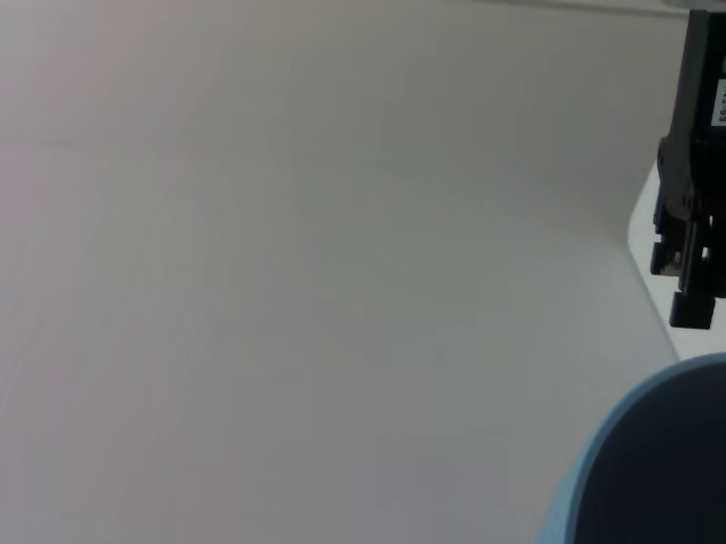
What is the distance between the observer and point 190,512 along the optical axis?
0.471m

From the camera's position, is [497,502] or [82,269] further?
[82,269]

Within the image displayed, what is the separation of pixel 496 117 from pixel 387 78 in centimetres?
13.6

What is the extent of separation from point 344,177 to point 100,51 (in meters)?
0.327

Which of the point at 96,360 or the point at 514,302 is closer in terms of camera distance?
the point at 96,360

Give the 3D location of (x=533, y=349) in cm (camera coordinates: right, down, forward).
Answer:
(15.4, 6.5, 59.8)

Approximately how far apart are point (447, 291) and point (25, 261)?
0.367 m

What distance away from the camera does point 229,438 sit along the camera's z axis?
507mm

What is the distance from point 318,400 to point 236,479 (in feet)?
0.282

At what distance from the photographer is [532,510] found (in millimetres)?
488

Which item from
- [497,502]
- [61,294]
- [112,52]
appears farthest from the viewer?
[112,52]

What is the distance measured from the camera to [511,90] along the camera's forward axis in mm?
840

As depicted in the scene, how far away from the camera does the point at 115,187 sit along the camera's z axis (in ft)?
2.163

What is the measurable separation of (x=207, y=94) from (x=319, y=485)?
1.523ft

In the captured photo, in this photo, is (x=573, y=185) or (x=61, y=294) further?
(x=573, y=185)

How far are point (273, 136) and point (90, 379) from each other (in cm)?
32.6

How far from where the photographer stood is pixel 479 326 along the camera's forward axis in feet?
1.984

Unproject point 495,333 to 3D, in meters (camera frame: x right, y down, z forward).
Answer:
(0.122, 0.051, 0.602)

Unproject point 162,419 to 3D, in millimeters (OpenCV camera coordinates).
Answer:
(-142, 107, 513)

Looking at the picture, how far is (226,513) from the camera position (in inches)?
18.48

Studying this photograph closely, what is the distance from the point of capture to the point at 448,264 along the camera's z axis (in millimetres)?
649

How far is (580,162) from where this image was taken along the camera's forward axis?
77.6 cm

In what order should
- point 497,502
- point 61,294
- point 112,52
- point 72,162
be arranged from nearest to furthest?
point 497,502, point 61,294, point 72,162, point 112,52
